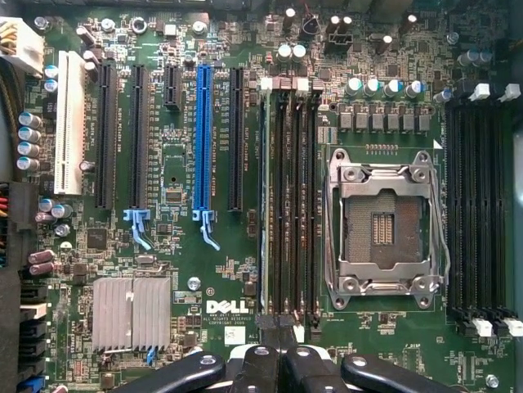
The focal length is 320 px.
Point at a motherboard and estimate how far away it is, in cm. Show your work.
Location: (302, 161)
Opposite edges: (39, 199), (511, 196)
Span in pixels = sqrt((511 - 39)^2 + (199 - 196)^2) = 472 px
Actual span: about 31.0 cm
Depth = focal length * actual span / span in pixels = 320 * 31.0 / 472 = 21.0 cm
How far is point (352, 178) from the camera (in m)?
0.208
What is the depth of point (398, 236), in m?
0.210
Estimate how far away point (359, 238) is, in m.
0.209
